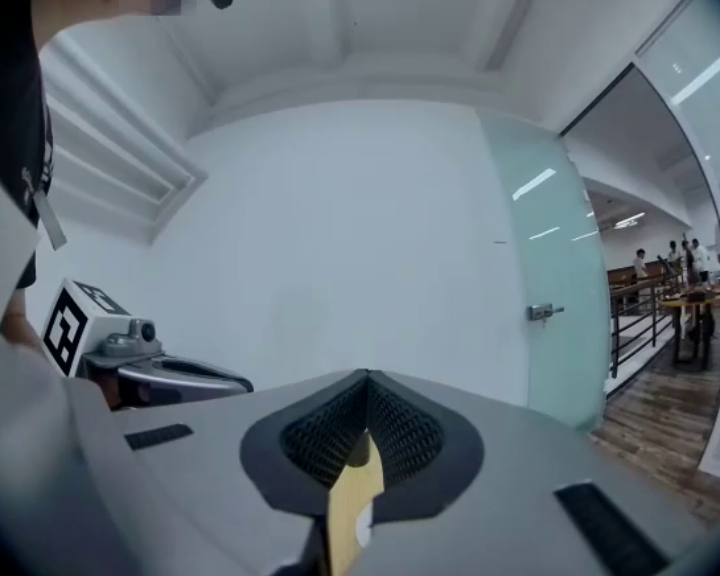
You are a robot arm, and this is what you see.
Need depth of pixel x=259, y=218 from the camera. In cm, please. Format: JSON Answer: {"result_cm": 101.8}
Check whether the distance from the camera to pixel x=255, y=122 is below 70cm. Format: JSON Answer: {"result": false}
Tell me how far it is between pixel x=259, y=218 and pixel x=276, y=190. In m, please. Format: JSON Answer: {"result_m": 0.187}
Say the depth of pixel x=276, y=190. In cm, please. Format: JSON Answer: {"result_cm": 102.7}
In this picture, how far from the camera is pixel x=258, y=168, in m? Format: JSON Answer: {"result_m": 1.050}
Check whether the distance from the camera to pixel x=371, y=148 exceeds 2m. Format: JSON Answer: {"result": false}
